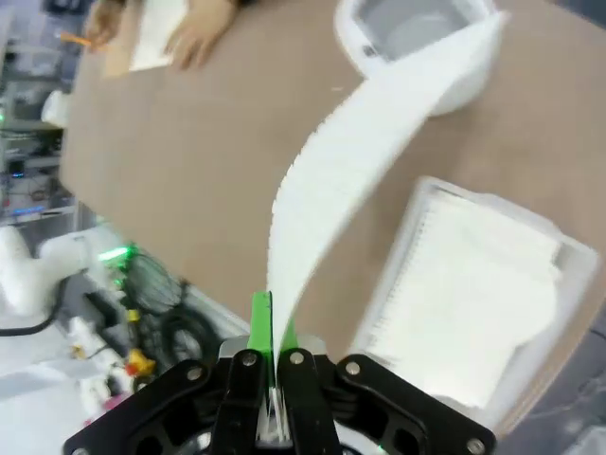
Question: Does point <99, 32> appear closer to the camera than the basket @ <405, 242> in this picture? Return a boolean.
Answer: False

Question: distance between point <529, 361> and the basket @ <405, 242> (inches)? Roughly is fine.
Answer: About 8 inches.

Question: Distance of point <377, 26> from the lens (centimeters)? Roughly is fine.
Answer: About 33 centimeters.

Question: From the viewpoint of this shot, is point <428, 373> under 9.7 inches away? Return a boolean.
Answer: False

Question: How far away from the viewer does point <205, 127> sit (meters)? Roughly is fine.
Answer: About 0.53 meters.

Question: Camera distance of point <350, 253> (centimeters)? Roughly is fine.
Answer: About 46 centimeters.

